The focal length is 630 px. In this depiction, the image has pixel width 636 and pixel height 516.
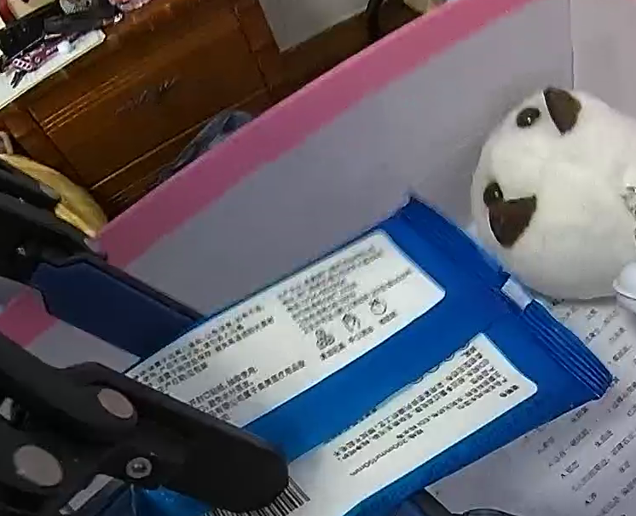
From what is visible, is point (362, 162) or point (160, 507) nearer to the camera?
point (160, 507)

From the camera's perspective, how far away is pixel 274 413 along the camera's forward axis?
14.6cm

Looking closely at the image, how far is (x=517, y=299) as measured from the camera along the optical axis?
6.60 inches

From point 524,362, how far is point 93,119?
35.05 inches

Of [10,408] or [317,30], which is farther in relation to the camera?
[317,30]

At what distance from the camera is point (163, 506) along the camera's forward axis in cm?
13.2

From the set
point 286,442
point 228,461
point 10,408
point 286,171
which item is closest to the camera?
point 10,408

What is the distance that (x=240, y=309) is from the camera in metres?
0.166

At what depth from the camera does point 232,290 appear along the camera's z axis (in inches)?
8.44

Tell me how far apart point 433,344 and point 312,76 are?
1355 mm

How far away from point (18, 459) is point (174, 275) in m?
0.122

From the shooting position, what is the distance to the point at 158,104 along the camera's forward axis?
0.948 m

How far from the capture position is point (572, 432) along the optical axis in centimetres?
20.7

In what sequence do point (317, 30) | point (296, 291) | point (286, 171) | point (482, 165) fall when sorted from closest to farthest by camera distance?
point (296, 291) → point (286, 171) → point (482, 165) → point (317, 30)

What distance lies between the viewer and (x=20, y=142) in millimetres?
915

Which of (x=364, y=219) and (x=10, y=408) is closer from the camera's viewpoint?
(x=10, y=408)

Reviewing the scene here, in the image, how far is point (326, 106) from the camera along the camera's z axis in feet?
0.632

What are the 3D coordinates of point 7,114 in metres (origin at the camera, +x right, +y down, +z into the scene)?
(-0.451, -0.226, 0.848)

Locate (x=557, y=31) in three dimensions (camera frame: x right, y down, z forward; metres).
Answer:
(0.094, -0.091, 0.226)

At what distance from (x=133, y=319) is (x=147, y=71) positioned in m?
0.829

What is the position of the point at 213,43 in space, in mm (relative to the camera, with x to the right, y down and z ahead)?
(-151, -331, 923)

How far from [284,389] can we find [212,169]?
0.070m

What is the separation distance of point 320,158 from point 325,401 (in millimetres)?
85
